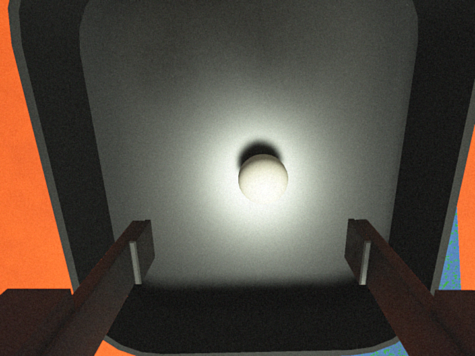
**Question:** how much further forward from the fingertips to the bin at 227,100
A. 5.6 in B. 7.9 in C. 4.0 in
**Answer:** A. 5.6 in

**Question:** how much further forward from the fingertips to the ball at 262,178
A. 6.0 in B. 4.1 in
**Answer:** B. 4.1 in

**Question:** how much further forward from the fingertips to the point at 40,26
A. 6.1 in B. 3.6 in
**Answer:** B. 3.6 in

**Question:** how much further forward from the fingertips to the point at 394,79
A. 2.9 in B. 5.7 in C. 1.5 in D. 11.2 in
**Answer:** B. 5.7 in

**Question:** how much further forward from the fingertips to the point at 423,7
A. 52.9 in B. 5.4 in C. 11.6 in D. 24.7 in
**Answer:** B. 5.4 in

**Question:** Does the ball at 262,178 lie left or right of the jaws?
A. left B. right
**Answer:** B. right

